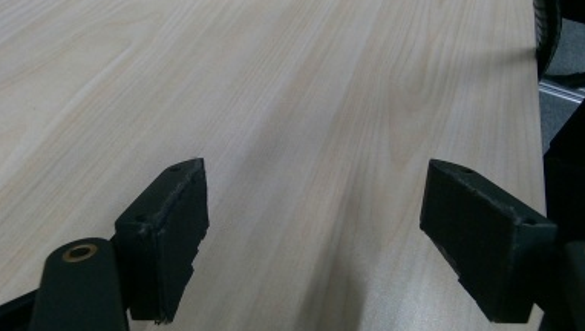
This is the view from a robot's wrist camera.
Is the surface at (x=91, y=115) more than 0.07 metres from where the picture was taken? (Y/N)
Y

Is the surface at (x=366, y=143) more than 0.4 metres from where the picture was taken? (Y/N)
N

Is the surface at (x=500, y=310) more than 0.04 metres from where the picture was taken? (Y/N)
Y

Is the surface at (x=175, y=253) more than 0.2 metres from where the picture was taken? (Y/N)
N

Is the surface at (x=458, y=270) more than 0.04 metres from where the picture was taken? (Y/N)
Y

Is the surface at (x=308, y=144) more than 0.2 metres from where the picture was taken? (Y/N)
N

